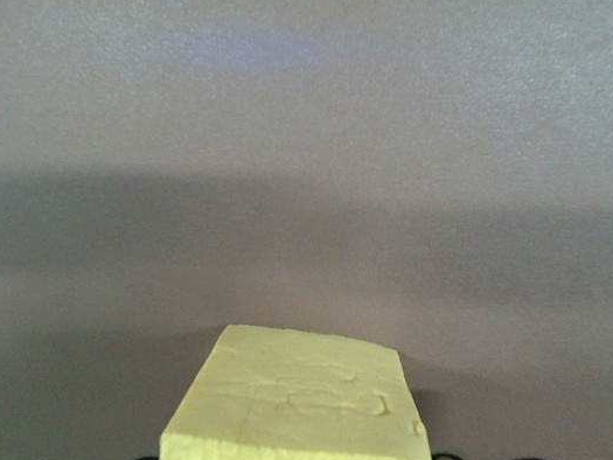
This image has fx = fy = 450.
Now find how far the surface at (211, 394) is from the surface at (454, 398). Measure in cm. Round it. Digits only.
9
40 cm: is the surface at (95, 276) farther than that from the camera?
No
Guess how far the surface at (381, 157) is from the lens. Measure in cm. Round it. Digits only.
14
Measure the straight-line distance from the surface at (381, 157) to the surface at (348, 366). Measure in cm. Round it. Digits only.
6
